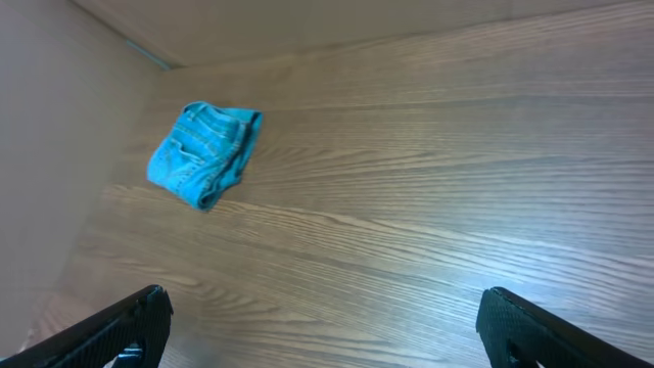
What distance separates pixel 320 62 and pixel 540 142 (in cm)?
45.0

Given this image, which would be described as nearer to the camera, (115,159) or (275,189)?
(275,189)

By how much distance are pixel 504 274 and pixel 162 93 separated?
950mm

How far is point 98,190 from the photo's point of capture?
880 mm

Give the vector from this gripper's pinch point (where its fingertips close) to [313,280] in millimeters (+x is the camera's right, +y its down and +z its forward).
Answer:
(-17, 119, 426)

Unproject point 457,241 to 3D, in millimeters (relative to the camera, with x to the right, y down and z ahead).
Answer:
(182, 81, 452)

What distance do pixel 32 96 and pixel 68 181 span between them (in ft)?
0.680

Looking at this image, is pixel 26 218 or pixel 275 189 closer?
pixel 275 189

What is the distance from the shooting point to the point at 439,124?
0.534 m

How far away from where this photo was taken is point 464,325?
409 millimetres

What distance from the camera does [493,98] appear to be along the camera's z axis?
0.511 meters

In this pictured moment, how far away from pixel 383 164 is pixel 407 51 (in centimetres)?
23.5

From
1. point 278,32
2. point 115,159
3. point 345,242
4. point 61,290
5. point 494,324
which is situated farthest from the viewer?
point 115,159

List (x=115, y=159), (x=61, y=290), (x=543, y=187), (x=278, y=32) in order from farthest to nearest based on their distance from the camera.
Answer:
1. (x=115, y=159)
2. (x=61, y=290)
3. (x=278, y=32)
4. (x=543, y=187)

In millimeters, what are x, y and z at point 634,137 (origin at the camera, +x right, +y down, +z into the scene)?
(388, -56, 411)

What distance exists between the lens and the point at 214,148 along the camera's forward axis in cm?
67.4

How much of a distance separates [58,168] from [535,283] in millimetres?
998

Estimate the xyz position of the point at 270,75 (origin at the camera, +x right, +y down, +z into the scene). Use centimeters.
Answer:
(-12.5, -25.0, 77.0)

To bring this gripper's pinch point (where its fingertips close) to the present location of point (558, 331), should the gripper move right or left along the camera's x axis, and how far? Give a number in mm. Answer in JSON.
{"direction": "right", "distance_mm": 47}

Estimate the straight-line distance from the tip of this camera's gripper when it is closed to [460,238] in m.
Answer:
0.404

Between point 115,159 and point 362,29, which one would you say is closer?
point 362,29

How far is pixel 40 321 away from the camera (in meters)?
0.776

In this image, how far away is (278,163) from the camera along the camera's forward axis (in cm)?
65.0

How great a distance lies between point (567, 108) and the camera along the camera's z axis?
45.7 cm

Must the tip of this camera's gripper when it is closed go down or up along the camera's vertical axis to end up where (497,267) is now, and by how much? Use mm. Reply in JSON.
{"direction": "down", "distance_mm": 73}

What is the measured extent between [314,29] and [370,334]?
22.83 inches

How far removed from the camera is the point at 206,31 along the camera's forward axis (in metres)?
0.769
